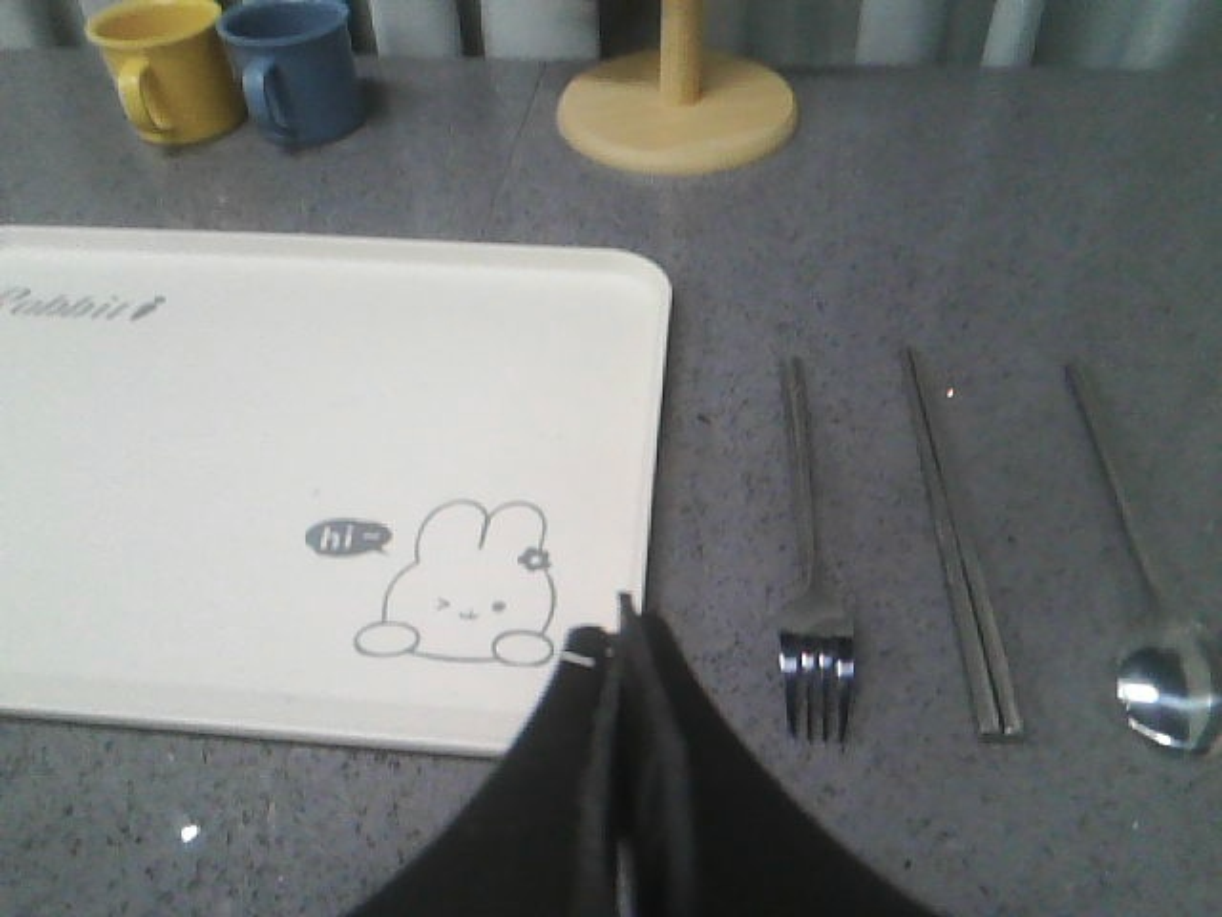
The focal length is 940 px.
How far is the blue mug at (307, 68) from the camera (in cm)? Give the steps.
Actual size: about 7.0 cm
Edge pixels: (240, 80), (353, 61)
Size in pixels = sqrt((353 - 240)^2 + (80 - 61)^2) = 115 px
Depth = focal length * actual size / size in pixels = 940 * 7.0 / 115 = 57.2 cm
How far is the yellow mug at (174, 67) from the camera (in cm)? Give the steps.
Actual size: about 6.3 cm
Edge pixels: (114, 82), (224, 55)
Size in pixels = sqrt((224 - 114)^2 + (82 - 55)^2) = 113 px
Depth = focal length * actual size / size in pixels = 940 * 6.3 / 113 = 52.4 cm
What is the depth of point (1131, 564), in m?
0.337
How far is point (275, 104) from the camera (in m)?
0.546
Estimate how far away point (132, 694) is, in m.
0.309
